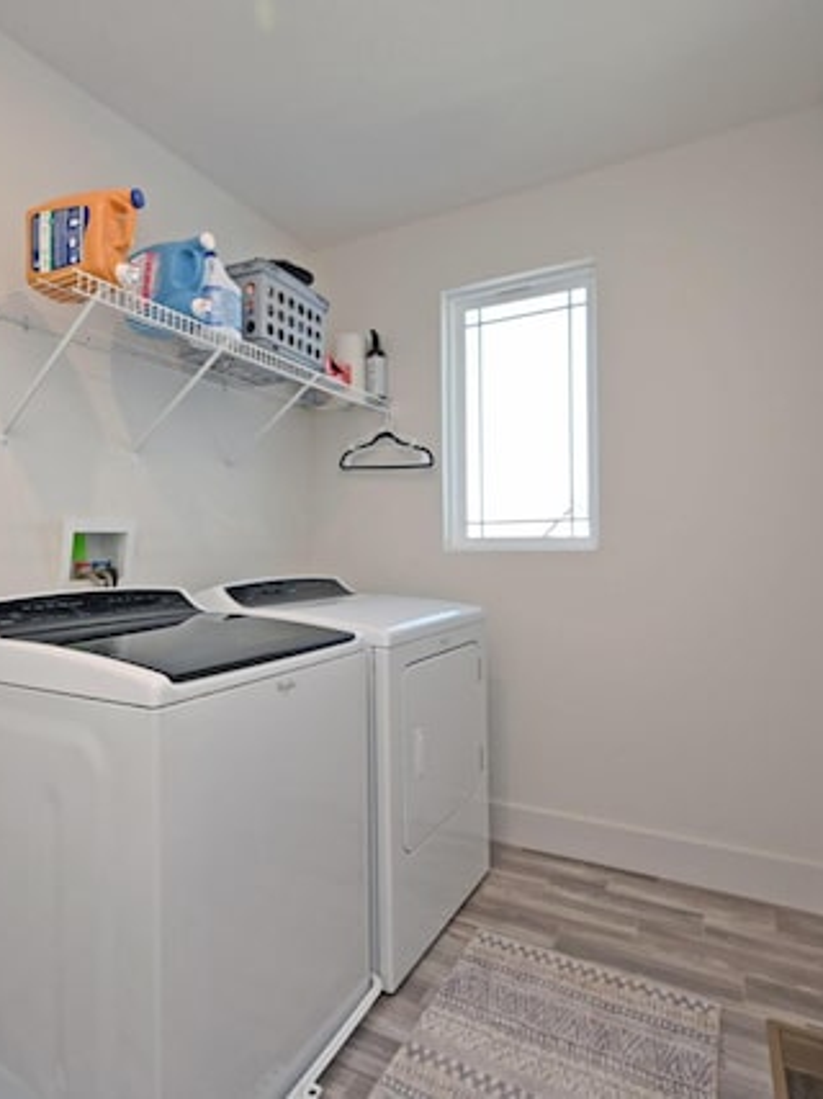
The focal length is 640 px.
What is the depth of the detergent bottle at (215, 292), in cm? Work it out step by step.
Opposite edges: (217, 255), (217, 333)
Physical span: about 21.4 cm
Span in pixels = 333 - 255 = 78 px
Depth = focal length * physical span / span in pixels = 640 * 21.4 / 78 = 175.6 cm
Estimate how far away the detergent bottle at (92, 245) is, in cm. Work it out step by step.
Opposite edges: (24, 239), (135, 239)
Physical span: about 25.6 cm
Span in pixels = 135 - 24 = 111 px
Depth = focal length * physical span / span in pixels = 640 * 25.6 / 111 = 147.6 cm
